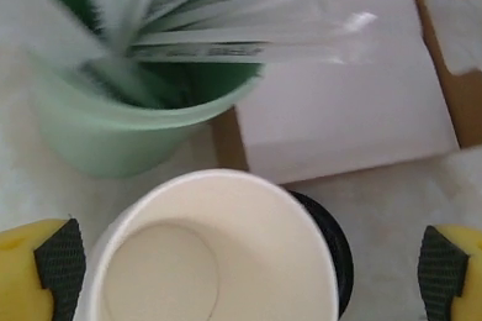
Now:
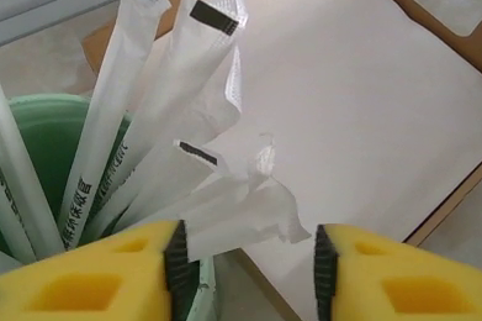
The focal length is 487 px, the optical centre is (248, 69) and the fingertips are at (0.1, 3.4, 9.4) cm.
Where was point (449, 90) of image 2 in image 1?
[419, 104]
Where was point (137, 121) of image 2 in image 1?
out of view
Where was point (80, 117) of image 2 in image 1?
out of view
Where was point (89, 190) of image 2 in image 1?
out of view
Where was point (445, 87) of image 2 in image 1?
[418, 100]
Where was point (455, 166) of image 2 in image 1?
[391, 151]
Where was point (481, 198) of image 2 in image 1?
[393, 184]
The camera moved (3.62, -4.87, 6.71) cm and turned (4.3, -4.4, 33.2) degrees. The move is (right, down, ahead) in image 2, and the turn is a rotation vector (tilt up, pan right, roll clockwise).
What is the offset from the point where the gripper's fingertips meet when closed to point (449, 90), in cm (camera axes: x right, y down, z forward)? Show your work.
Match in image 1: (419, 104)
Lens distortion: small
Without the rotation = (419, 104) rotated by (-4.3, 4.4, -33.2) degrees = (462, 27)
Disparity in y = 27 - 90 = -63 px
Pixels from centre = 27 - 69 = -42 px
Depth = (focal length × move down - pixels from centre × move ahead) / disparity = (487 × (-4.87) - (-42) × 6.71) / (-63) = (-2371.69 - (-281.82)) / (-63) = -2089.87 / (-63) = 33.2 cm
Right of the camera = (x - centre x) × depth / focal length = (449 - 248) × 33.2 / 487 = 13.7 cm
Down from the camera = (y - centre y) × depth / focal length = (90 - 69) × 33.2 / 487 = 1.4 cm
From the fingertips = (right, down, depth) - fingertips = (13.7, 1.4, 33.2) - (0.1, 3.4, 9.4) = (13.6, -2.0, 23.8) cm
Between the fingers? no
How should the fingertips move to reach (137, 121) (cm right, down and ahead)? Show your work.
Match in image 1: out of view, so can't triangulate
Depth by eye ≈ 14.1 cm
Right of the camera = (x - centre x) × depth / focal length = (137 - 248) × 14.1 / 487 = -3.2 cm
Down from the camera = (y - centre y) × depth / focal length = (121 - 69) × 14.1 / 487 = 1.5 cm
From the fingertips = (right, down, depth) - fingertips = (-3.2, 1.5, 14.1) - (0.1, 3.4, 9.4) = (-3.3, -1.9, 4.7) cm
Between the fingers? no
